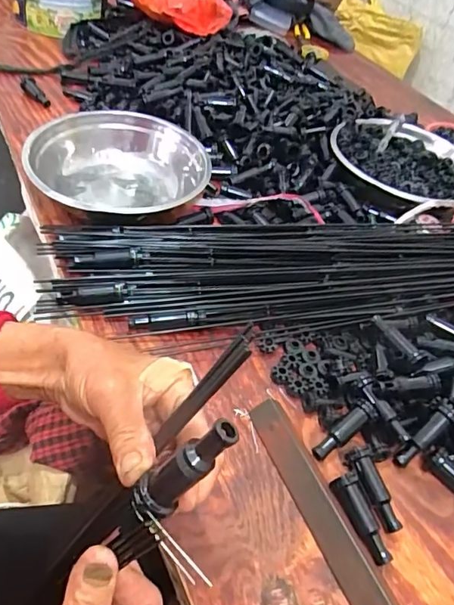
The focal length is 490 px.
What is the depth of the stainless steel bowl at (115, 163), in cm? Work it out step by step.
Edge pixels: (21, 157), (212, 169)
True size ≈ 24.2 cm
Apparent size = √((212 - 21)² + (169 - 157)²) = 191 px
Depth = focal length · true size / apparent size = 490 · 24.2 / 191 = 62.1 cm
